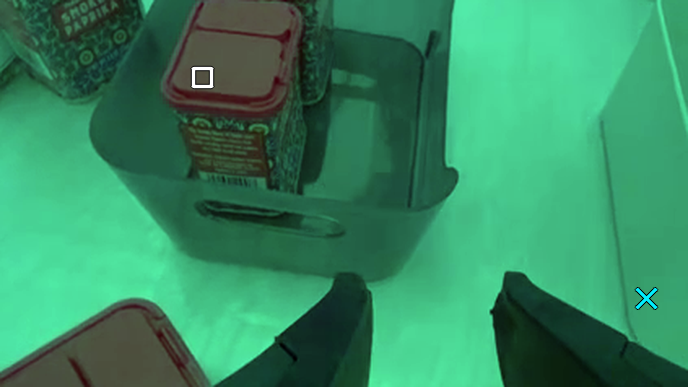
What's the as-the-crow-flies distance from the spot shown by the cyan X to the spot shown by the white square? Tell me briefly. Straight line: 22.1 centimetres.
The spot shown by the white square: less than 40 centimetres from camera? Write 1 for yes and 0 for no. 1
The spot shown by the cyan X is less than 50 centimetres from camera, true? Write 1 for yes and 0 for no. 1
